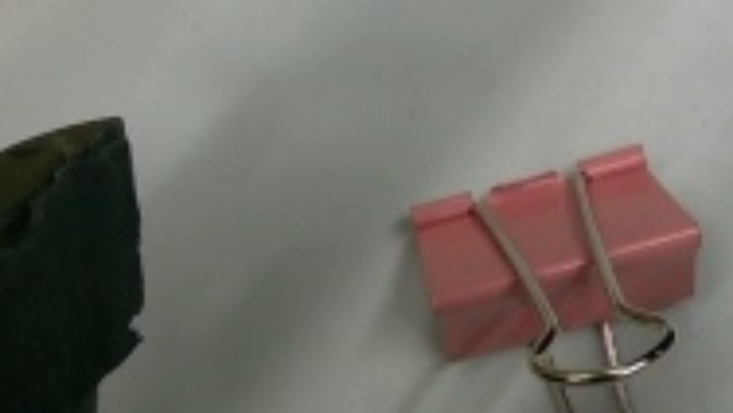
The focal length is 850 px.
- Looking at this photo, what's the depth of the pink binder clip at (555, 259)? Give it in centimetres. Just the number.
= 13.2
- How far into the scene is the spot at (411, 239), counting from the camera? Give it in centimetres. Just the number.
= 15.2
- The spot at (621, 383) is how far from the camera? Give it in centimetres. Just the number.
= 13.9
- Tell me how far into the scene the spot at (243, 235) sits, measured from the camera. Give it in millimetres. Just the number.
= 157
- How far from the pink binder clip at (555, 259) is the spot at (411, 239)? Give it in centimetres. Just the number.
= 2.9
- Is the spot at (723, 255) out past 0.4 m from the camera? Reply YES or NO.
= NO.
